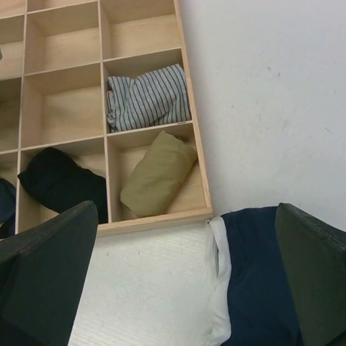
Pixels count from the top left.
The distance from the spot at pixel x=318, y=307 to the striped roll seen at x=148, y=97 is 33.3 cm.
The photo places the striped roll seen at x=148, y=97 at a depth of 39.1 cm.
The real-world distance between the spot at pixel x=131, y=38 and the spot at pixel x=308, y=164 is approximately 32.5 cm.
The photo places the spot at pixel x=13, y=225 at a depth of 38.4 cm.
